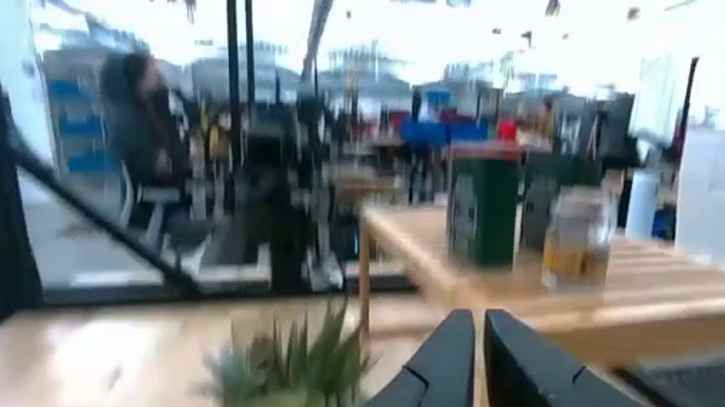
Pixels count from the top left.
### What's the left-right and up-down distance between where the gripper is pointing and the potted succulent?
left by 11.9 centimeters; down by 14.5 centimeters

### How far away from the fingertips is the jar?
20.8 centimeters

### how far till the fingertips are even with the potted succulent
18.8 centimeters

